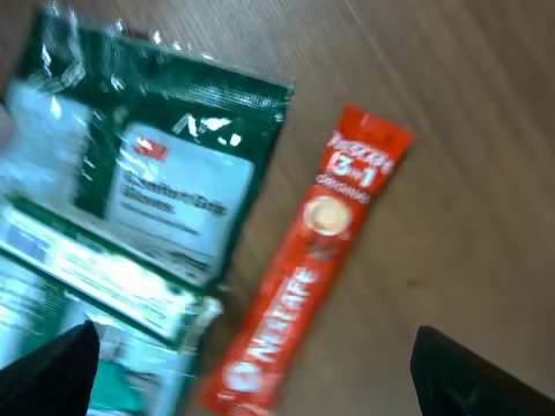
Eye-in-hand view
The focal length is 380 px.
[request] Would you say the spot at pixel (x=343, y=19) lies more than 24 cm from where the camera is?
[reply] no
